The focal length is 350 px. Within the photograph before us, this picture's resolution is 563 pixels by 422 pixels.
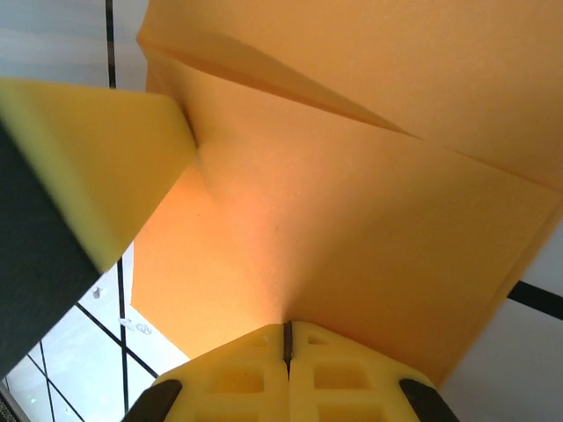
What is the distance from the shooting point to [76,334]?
0.632 feet

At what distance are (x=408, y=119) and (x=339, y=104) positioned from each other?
0.014 m

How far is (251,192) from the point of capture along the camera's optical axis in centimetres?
9.0

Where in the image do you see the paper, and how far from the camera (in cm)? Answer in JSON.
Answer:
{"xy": [352, 221], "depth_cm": 7.6}

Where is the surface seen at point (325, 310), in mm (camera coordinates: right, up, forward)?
(11, -24, 87)

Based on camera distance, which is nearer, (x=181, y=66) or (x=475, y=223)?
(x=475, y=223)

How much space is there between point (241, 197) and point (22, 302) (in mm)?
52

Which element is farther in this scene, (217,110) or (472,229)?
(217,110)

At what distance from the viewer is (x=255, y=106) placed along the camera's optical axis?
0.270 ft

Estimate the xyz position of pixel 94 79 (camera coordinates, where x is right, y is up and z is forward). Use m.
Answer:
(-0.065, 0.047, 0.119)

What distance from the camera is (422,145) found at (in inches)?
2.52

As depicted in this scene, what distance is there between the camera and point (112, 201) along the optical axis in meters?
0.063

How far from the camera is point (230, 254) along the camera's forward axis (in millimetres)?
101

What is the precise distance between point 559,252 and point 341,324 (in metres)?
0.047

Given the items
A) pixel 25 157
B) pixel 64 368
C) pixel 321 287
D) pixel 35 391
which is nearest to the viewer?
pixel 25 157

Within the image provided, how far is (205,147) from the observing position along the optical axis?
9.5 cm

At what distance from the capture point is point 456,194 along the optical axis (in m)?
0.063

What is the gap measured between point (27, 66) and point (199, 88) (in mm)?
106
